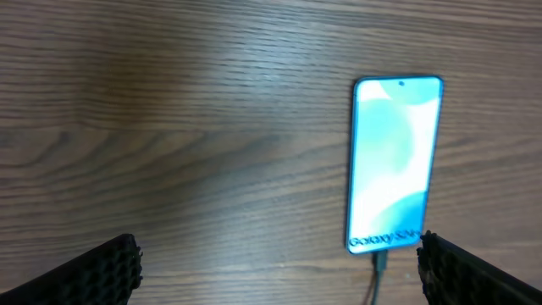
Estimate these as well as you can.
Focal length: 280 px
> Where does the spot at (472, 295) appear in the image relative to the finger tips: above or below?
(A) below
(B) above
A
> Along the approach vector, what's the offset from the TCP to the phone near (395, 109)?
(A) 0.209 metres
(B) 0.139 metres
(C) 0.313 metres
B
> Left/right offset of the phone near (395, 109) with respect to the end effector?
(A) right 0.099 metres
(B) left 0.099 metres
A
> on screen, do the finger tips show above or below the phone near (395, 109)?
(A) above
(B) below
B
